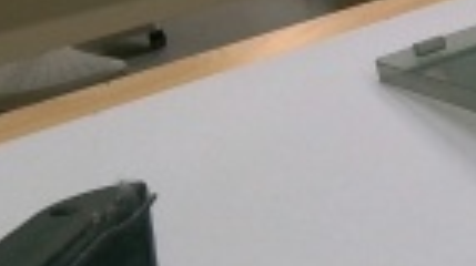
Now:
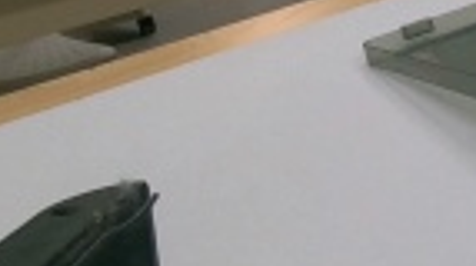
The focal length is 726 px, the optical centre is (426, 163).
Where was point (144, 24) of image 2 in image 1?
[155, 38]
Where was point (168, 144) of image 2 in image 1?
[182, 158]
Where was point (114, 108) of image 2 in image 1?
[130, 122]
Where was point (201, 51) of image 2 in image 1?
[215, 67]
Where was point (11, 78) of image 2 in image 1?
[23, 90]
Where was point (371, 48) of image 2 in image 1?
[382, 64]
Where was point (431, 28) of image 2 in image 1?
[443, 45]
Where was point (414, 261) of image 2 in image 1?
out of view
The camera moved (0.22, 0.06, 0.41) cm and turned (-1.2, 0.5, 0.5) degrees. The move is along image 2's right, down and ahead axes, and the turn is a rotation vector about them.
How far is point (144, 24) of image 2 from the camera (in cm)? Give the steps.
Same point in image 1: (155, 38)
Lens distortion: small
Corrected for the turn = (155, 38) rotated by (1.2, -0.5, -0.5) degrees = (146, 24)
Parallax in x = 146 - 144 = 2 px, too small to triangulate
Depth by eye: about 196.6 cm
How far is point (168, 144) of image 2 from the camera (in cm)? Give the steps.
Same point in image 1: (182, 158)
Lens distortion: small
Corrected for the turn = (182, 158) rotated by (1.2, -0.5, -0.5) degrees = (175, 145)
Parallax in x = 175 - 168 = 7 px, too small to triangulate
Depth by eye: about 35.1 cm
